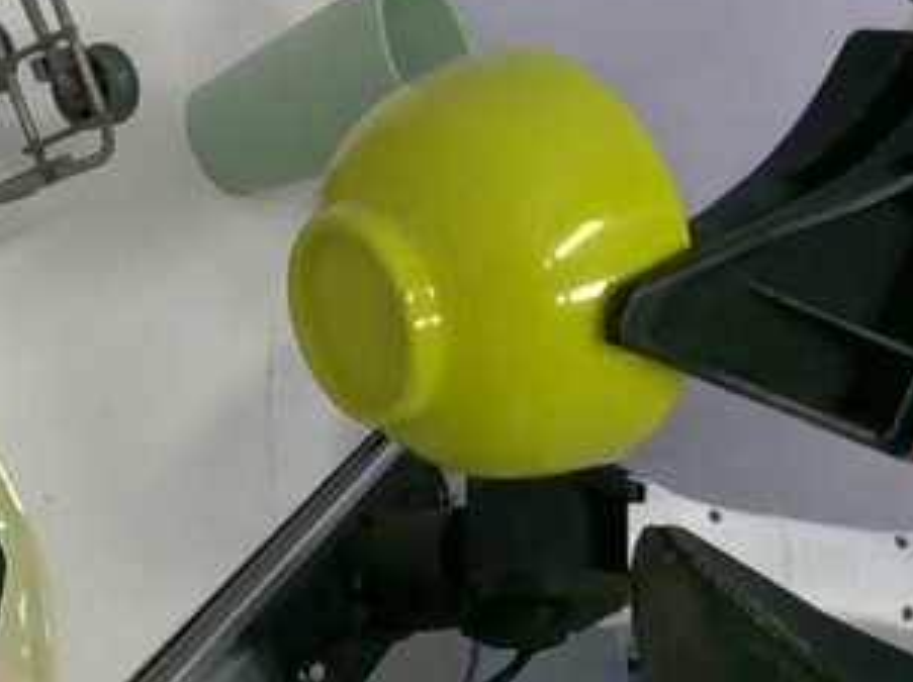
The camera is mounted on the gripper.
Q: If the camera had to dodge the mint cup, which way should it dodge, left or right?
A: right
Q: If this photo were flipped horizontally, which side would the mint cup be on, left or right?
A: right
